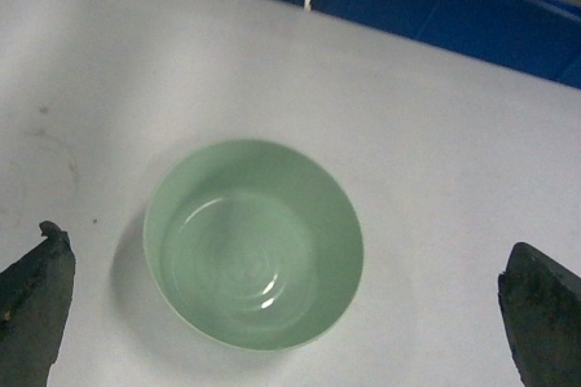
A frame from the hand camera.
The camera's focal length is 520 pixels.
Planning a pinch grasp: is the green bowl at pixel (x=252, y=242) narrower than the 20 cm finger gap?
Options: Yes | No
Yes
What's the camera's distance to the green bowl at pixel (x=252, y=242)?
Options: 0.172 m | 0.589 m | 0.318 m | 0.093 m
0.318 m
